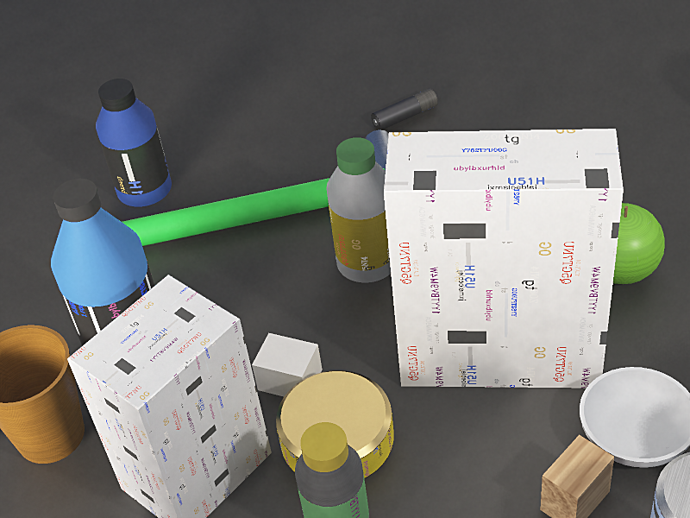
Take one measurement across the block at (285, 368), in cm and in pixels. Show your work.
Actual size ≈ 4.6 cm
Edges: (280, 395), (293, 338)
Apparent size = √((293 − 280)² + (395 − 338)²) = 58 px
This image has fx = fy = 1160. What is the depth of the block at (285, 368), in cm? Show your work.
Distance from the camera = focal length × actual size / apparent size = 1160 × 4.6 / 58 = 92.0 cm
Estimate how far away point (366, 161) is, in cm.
89.8
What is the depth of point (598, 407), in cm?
85.5
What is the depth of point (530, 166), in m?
0.75
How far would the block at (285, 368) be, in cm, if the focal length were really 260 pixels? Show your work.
Distance from the camera = focal length × actual size / apparent size = 260 × 4.6 / 58 = 20.6 cm
